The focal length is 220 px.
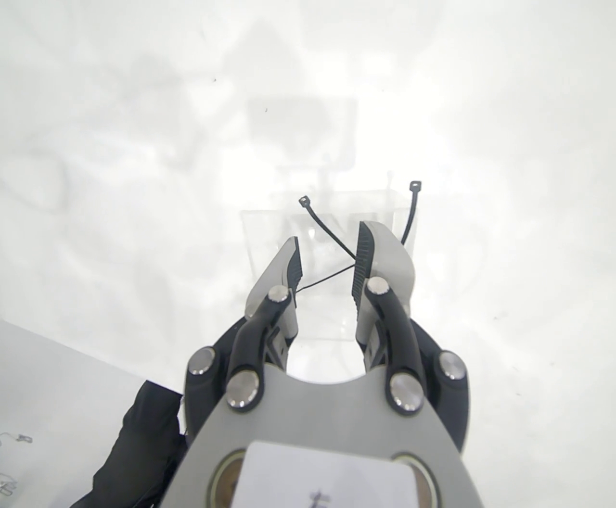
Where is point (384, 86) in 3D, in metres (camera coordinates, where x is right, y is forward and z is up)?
(0.033, 0.121, 0.085)

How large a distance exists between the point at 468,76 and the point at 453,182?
5.6 centimetres

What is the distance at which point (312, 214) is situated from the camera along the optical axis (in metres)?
0.152

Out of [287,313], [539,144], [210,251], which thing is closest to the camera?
[287,313]

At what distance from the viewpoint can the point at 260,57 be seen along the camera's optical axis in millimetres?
122

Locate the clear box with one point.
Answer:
[250, 231]

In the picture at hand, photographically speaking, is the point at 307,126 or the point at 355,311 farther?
the point at 355,311

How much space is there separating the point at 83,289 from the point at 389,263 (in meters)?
0.281

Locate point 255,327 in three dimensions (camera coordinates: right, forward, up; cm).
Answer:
(-2.5, 7.5, -3.2)

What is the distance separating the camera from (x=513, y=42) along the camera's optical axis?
0.108 meters

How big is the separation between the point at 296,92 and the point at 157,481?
1.139 metres

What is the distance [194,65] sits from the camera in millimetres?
126

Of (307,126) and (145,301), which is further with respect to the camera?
(145,301)

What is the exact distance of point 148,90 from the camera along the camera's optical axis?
5.24 inches

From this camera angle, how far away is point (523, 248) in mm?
149

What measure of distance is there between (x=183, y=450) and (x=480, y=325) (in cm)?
114.0

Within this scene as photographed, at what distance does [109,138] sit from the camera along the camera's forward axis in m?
0.147

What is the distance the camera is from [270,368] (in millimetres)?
65
